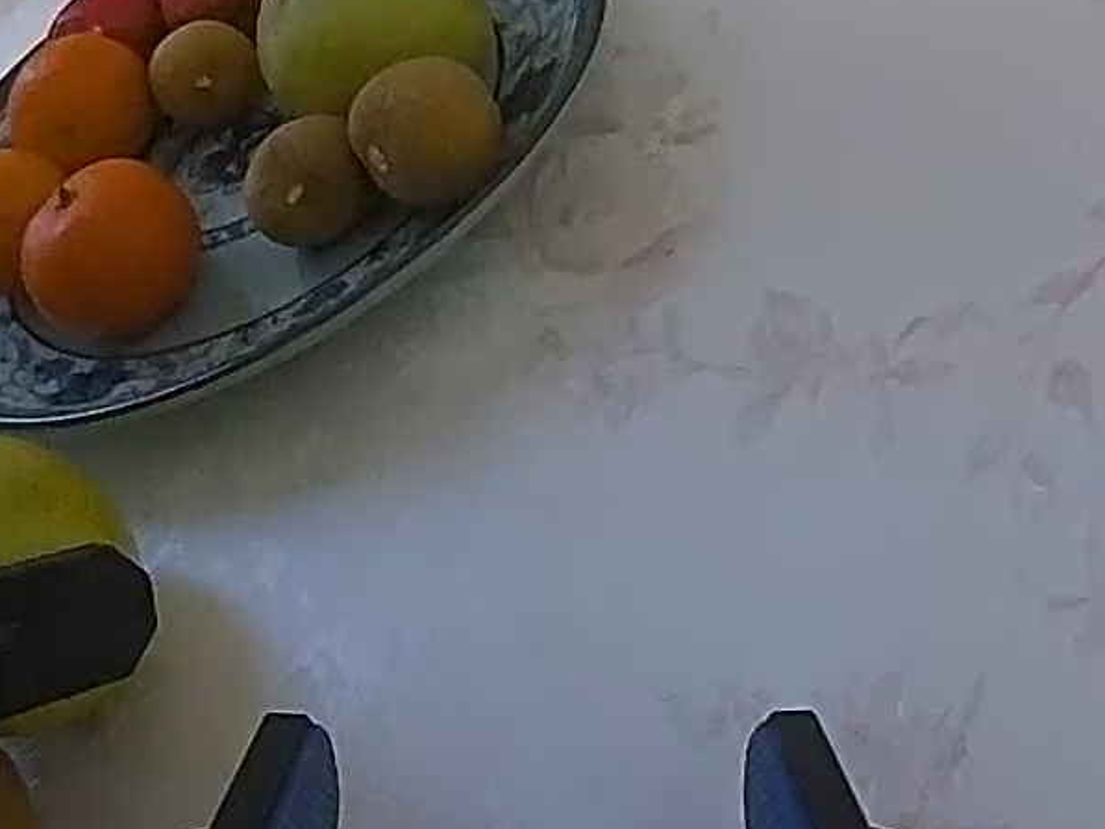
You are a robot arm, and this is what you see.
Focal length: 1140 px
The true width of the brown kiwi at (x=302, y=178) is 0.9 inches.
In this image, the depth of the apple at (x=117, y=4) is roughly 9.8 inches.
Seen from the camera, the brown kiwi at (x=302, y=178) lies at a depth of 7.8 inches.
